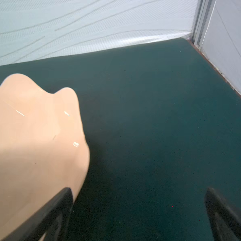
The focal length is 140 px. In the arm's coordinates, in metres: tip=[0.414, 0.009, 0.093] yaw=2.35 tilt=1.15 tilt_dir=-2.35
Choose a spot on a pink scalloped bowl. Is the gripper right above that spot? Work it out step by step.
Pink scalloped bowl: at (11, 147)
Going straight down, the gripper lands at: (137, 211)
Error right in the picture ≈ -0.177 m
Error up in the picture ≈ 0.073 m
Picture right, in the arm's axes = (cos(yaw), sin(yaw)) = (cos(2.35), sin(2.35)) = (-0.703, 0.711)
Picture up, in the arm's axes = (-sin(yaw), cos(yaw)) = (-0.711, -0.703)
Move = error right × picture right + error up × picture up = -0.177 × (-0.703, 0.711) + 0.073 × (-0.711, -0.703) = (0.073, -0.177) m
Goal = tip + move = (0.414, 0.009) + (0.073, -0.177) = (0.487, -0.168) m
Length of the move = √(0.073² + (-0.177)²) = 0.191 m
Lined up (within 0.02 m)? 0.191 ≥ 0.02, so no
